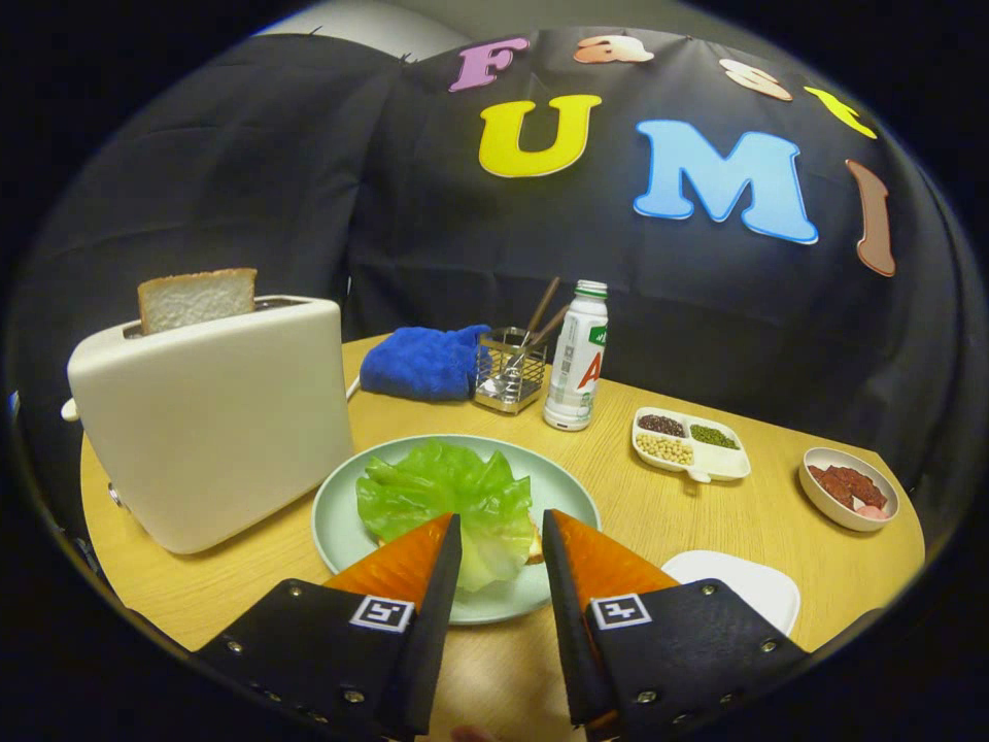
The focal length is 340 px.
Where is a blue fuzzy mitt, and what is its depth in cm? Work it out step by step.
Pixel: (420, 367)
Edge pixels: (361, 365), (475, 362)
Apparent size = √((475 − 361)² + (365 − 362)²) = 114 px
Real size ≈ 15.9 cm
Distance from the camera = focal length × real size / apparent size = 340 × 15.9 / 114 = 47.4 cm
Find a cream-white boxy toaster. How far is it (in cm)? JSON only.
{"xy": [237, 439], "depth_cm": 16.1}
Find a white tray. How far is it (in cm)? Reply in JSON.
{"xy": [723, 465], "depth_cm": 32.4}
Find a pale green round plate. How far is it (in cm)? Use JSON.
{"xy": [503, 601], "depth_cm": 15.8}
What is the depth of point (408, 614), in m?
0.061
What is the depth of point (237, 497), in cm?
16.2
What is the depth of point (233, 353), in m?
0.150
